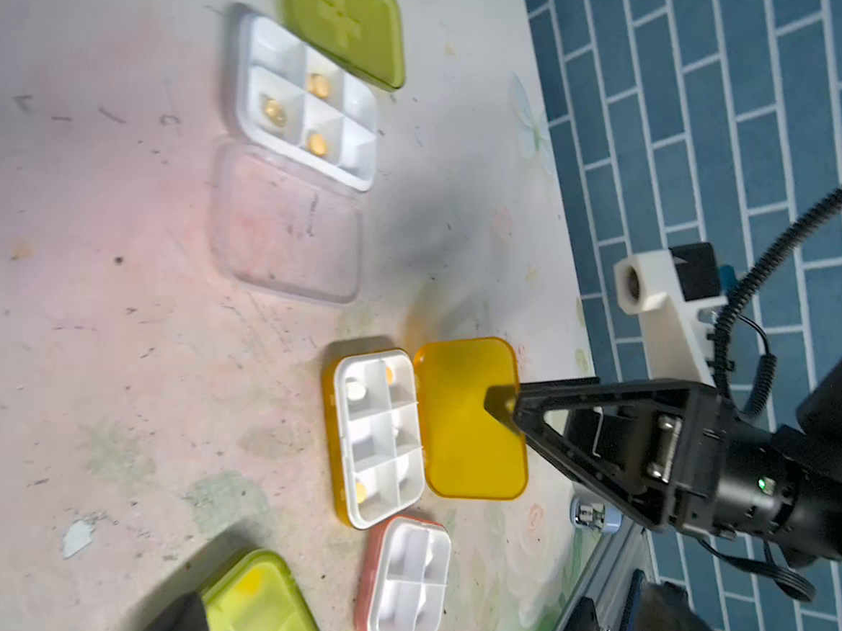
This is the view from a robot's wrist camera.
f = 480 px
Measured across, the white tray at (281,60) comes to 86 millimetres.
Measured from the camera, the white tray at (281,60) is 272 millimetres away.
